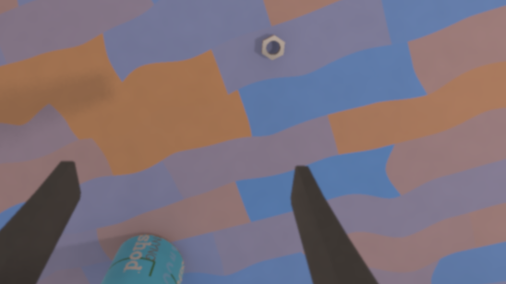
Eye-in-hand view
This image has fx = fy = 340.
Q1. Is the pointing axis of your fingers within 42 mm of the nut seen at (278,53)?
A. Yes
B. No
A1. B

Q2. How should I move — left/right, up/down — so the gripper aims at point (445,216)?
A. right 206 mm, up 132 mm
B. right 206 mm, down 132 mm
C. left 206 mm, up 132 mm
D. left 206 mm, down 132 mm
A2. B

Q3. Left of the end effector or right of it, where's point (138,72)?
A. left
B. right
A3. A

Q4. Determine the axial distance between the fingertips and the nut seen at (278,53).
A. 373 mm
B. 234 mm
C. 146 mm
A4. C

